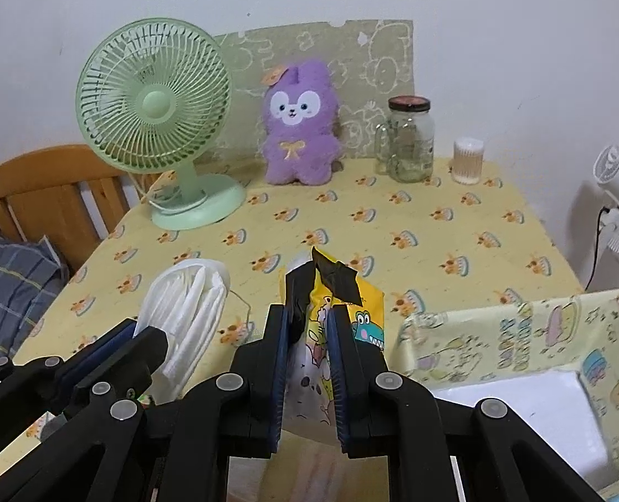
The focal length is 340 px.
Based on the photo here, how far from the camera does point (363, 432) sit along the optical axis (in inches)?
2.70

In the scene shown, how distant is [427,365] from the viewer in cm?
22.6

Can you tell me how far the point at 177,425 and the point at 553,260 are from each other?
0.458m

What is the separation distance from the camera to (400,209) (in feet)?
1.625

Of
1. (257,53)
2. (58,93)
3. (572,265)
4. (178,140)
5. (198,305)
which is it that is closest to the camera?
(198,305)

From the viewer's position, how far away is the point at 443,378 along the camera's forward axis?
233mm

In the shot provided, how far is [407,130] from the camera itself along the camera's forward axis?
51.1cm

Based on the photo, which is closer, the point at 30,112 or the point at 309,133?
the point at 309,133

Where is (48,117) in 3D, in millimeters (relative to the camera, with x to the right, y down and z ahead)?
(-689, -339, 652)

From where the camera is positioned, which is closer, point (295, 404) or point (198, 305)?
point (295, 404)

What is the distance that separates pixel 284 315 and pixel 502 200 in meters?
0.506

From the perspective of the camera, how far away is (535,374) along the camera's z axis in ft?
0.758

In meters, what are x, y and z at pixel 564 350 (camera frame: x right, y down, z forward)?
(0.206, 0.084, 0.211)

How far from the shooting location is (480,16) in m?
0.459

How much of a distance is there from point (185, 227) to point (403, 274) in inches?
13.22

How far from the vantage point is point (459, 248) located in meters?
0.406

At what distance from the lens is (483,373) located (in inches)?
8.97

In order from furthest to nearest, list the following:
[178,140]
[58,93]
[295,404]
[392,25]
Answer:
[58,93] > [392,25] > [178,140] > [295,404]

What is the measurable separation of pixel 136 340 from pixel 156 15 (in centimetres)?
68.1

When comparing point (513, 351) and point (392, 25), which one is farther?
point (392, 25)

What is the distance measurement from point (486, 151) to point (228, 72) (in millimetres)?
526

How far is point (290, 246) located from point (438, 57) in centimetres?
44.3

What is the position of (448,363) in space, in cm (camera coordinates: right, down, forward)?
(10.0, 8.2, 22.3)
